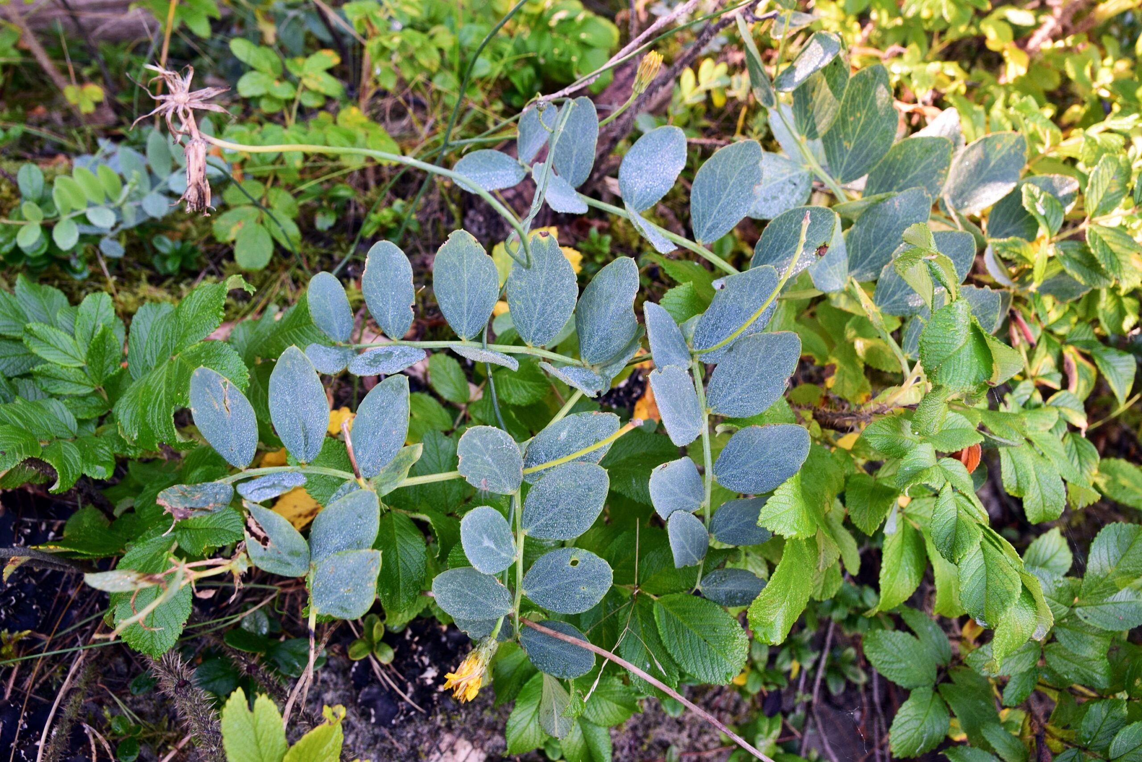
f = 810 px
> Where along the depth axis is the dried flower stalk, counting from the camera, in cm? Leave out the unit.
24.1
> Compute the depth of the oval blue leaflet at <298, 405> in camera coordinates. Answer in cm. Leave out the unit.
27.5
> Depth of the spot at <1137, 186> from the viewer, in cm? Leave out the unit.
38.9
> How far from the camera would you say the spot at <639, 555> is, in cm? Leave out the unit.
33.4
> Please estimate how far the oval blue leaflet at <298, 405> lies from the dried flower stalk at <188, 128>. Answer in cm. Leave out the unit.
9.3
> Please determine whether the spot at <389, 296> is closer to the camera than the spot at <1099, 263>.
Yes.
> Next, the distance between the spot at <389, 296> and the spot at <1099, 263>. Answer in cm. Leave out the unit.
32.8
